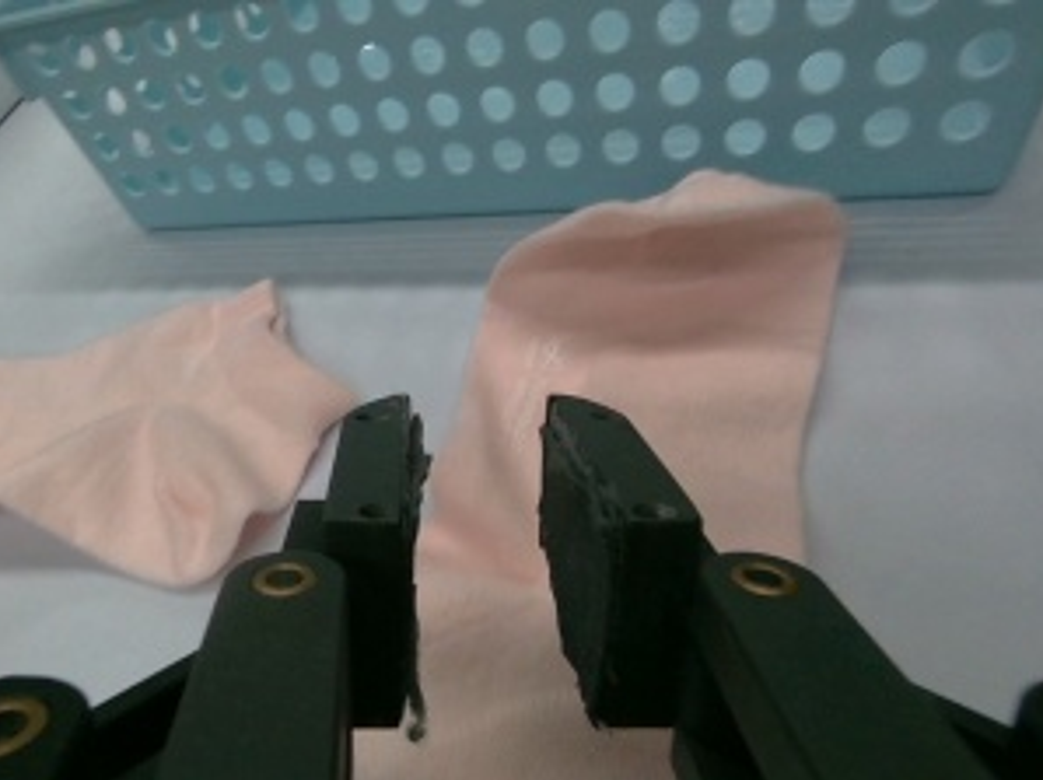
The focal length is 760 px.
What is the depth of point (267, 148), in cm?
23.0
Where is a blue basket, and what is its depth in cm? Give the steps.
Location: (264, 113)
Endpoints: (57, 113), (1034, 113)
Span in the image = 1034 − 57 = 977 px
Real span ≈ 26.2 cm
Distance from the camera = focal length × real span ÷ span in the image = 760 × 26.2 ÷ 977 = 20.4 cm
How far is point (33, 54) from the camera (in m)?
0.224
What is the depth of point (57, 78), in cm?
23.0
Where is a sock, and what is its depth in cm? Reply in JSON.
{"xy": [138, 438], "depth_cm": 20.9}
